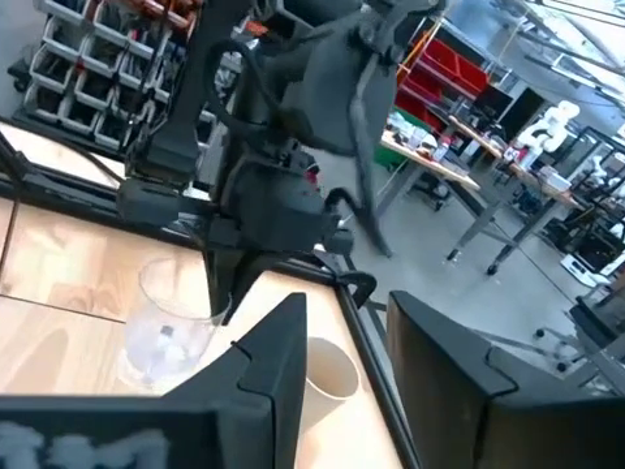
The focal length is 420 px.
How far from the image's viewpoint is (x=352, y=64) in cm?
22.6

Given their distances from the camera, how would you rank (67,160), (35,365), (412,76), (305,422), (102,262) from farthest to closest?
(412,76), (67,160), (102,262), (305,422), (35,365)

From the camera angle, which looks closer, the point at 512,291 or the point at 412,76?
the point at 512,291

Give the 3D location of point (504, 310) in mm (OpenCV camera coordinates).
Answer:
(1596, 635, 3511)

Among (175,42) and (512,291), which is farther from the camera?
(512,291)

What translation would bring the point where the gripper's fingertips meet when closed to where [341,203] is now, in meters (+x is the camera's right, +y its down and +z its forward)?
(0.012, -0.040, 0.186)

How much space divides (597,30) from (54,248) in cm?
618.5

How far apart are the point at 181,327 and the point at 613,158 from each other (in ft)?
20.087

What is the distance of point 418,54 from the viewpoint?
4819 millimetres

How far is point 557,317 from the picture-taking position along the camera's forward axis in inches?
158.45

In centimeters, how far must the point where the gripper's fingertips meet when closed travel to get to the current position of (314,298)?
61.2

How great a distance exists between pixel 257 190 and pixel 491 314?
3415 millimetres

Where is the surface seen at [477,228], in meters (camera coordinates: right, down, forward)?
(1.436, -0.050, 3.693)

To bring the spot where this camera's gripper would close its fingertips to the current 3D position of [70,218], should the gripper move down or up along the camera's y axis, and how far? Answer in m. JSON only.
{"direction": "up", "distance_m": 0.041}

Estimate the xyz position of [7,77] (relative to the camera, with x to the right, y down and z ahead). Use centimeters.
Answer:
(-161.1, -82.7, 216.9)

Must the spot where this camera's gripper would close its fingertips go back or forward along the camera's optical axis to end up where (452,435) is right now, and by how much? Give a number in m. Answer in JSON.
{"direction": "back", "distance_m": 0.040}

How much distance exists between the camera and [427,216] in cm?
443.5

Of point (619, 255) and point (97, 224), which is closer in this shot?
point (97, 224)

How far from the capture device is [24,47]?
2.509 m

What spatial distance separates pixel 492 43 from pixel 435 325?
19.458 ft

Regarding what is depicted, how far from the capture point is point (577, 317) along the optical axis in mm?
3146

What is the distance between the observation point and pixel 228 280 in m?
0.316

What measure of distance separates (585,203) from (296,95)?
6.034m

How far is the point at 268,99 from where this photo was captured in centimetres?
26.7

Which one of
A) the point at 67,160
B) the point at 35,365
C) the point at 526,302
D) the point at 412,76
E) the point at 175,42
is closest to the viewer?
the point at 35,365

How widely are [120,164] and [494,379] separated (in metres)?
0.750

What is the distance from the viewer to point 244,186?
281 millimetres
